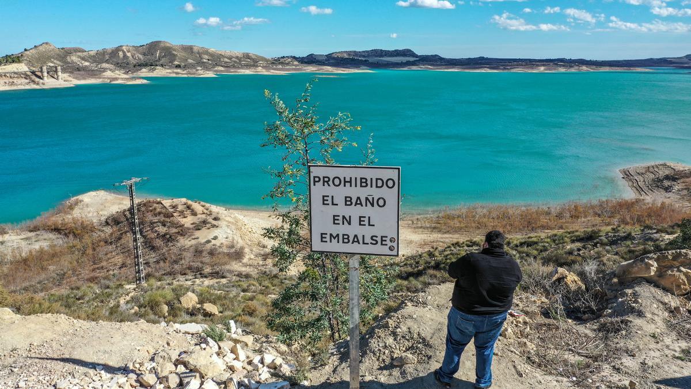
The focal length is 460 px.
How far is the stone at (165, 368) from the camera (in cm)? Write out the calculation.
Edge pixels: (155, 372), (174, 365)
Physical size ≈ 21.6 cm
Apparent size = sqrt((174 - 155)^2 + (372 - 365)^2) = 20 px
Depth = focal length * physical size / apparent size = 460 * 21.6 / 20 = 496.8 cm
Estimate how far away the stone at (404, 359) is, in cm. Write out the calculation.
Edge pixels: (392, 362), (416, 358)
Physical size ≈ 27.1 cm
Apparent size = sqrt((416 - 392)^2 + (362 - 358)^2) = 24 px
Depth = focal length * physical size / apparent size = 460 * 27.1 / 24 = 519.4 cm
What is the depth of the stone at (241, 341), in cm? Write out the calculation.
Edge pixels: (230, 336), (253, 342)
Physical size ≈ 33.4 cm
Apparent size = sqrt((253 - 230)^2 + (342 - 336)^2) = 24 px
Depth = focal length * physical size / apparent size = 460 * 33.4 / 24 = 640.2 cm
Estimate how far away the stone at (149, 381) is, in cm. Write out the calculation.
Edge pixels: (138, 380), (157, 380)
Physical size ≈ 20.0 cm
Apparent size = 157 - 138 = 19 px
Depth = focal length * physical size / apparent size = 460 * 20.0 / 19 = 484.2 cm
